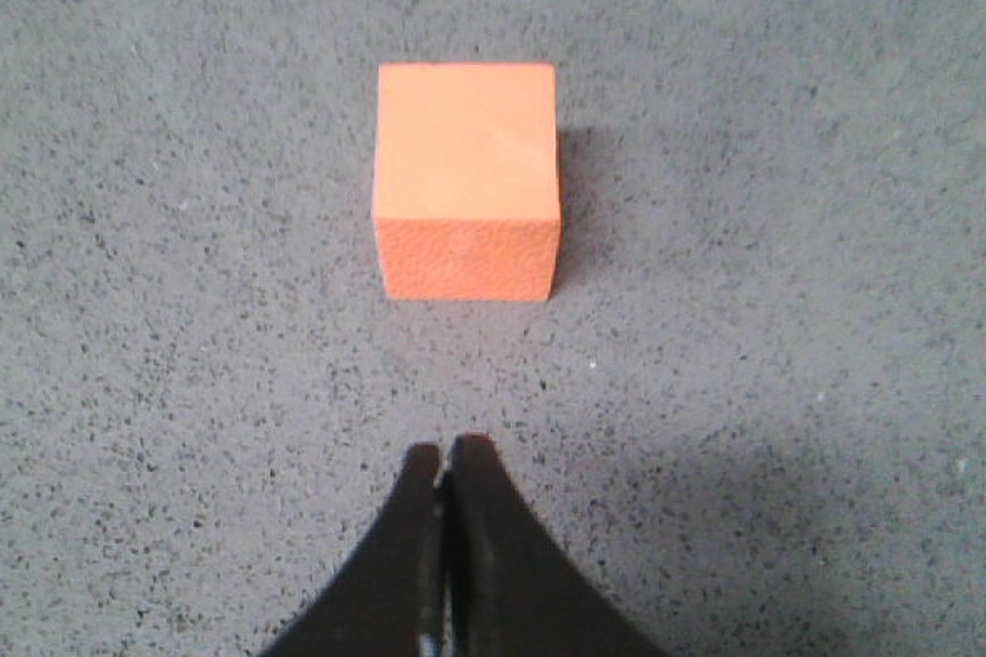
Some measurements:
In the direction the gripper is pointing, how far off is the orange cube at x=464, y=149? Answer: 6.4 in
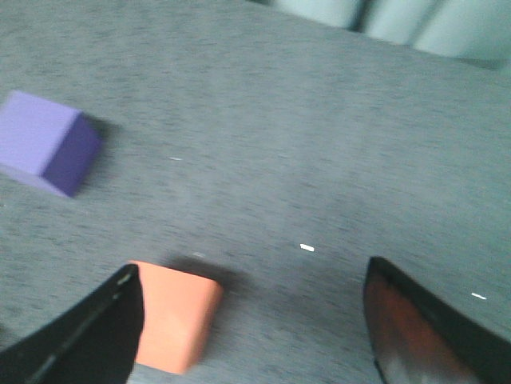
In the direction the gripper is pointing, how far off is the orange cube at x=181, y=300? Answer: 4.7 in
